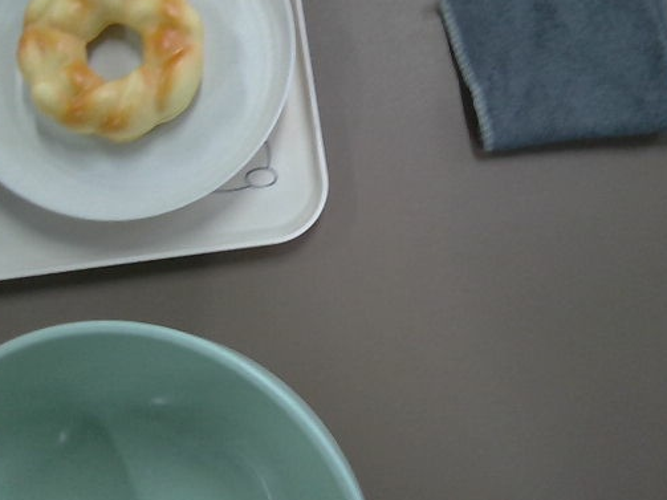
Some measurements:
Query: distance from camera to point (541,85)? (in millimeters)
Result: 366
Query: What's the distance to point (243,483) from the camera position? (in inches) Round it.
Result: 8
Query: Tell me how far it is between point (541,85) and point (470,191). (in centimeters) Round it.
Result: 8
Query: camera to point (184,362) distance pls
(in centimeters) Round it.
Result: 17
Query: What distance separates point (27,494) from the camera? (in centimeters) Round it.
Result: 18
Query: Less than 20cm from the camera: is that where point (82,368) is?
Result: Yes.
